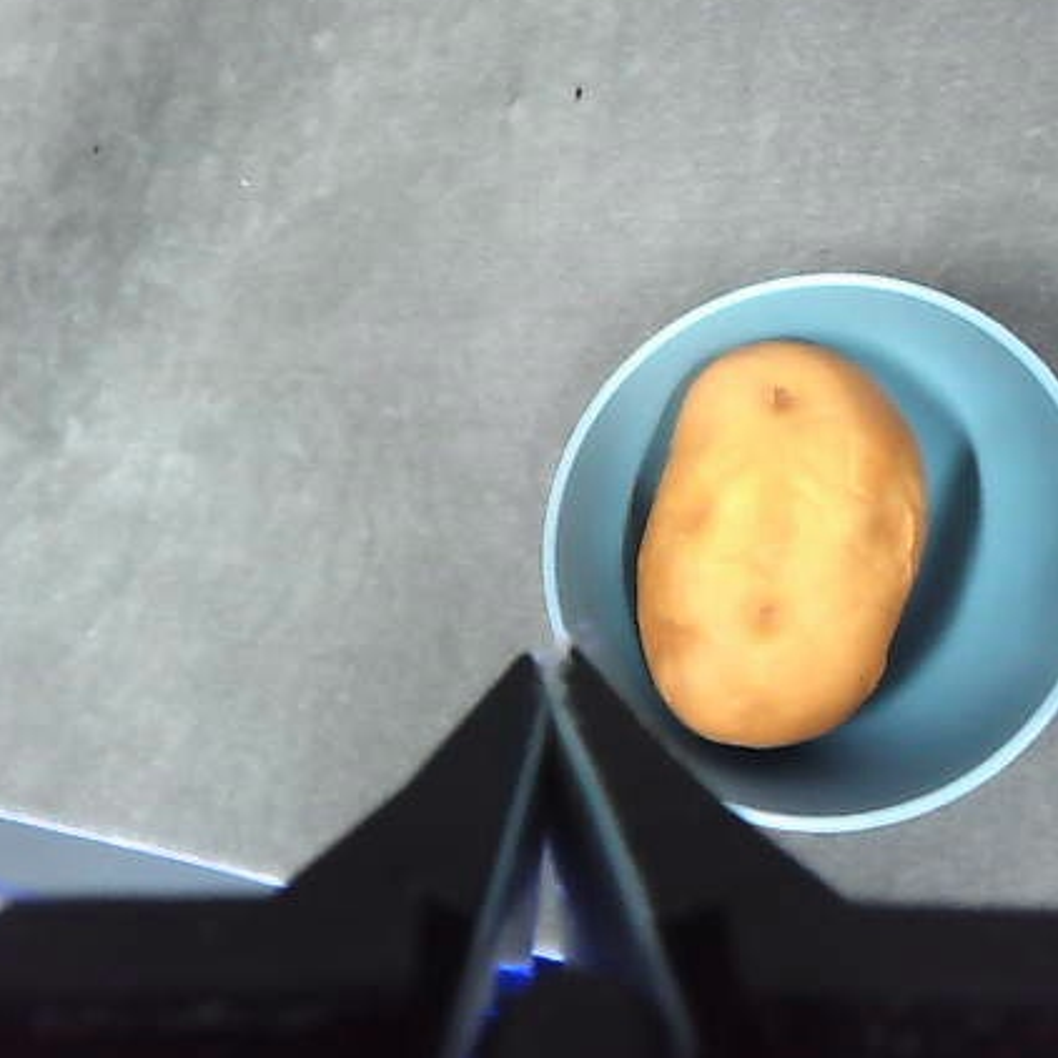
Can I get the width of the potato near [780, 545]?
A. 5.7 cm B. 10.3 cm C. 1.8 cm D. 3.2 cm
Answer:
A
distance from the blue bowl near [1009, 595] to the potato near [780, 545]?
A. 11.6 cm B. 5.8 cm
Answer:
B
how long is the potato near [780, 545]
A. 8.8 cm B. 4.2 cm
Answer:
A
